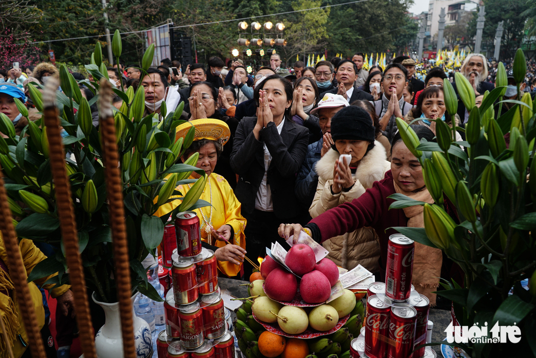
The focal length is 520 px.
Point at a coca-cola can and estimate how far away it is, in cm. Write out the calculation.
Location: (399, 267)
Endpoints: (397, 300), (401, 234)
Apparent size = √((401 − 397)² + (300 − 234)²) = 66 px
Actual size ≈ 16.5 cm
Depth = focal length × actual size ÷ apparent size = 520 × 16.5 ÷ 66 = 130.0 cm
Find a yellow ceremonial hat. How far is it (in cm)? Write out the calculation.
Location: (205, 130)
Endpoints: (177, 128), (230, 132)
Apparent size = √((230 − 177)² + (132 − 128)²) = 53 px
Actual size ≈ 23.2 cm
Depth = focal length × actual size ÷ apparent size = 520 × 23.2 ÷ 53 = 227.6 cm
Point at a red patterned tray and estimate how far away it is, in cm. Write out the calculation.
Location: (305, 332)
Endpoints: (255, 320), (344, 324)
Apparent size = √((344 − 255)² + (324 − 320)²) = 89 px
Actual size ≈ 24.7 cm
Depth = focal length × actual size ÷ apparent size = 520 × 24.7 ÷ 89 = 144.3 cm
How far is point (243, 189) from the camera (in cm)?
258.9
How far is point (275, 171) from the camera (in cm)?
256.1
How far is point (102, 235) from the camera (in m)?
1.310
